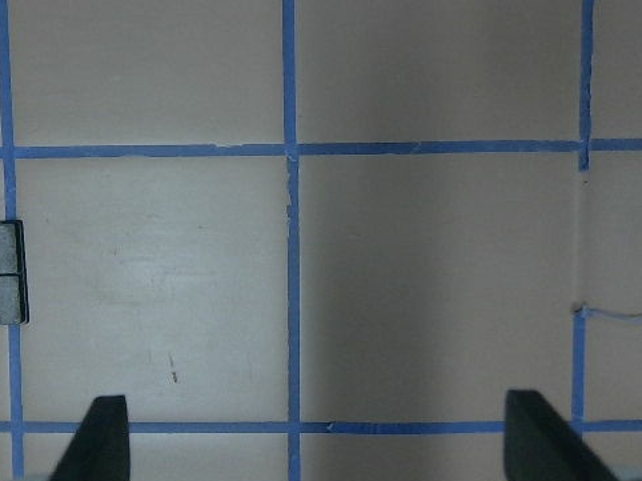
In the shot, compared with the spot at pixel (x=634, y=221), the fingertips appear lower.
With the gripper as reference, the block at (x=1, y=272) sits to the left.
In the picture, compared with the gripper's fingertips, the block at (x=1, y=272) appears higher.
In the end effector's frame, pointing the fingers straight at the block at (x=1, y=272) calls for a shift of 0.237 m left and 0.058 m down.
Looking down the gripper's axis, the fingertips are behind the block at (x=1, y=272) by 0.355 m.
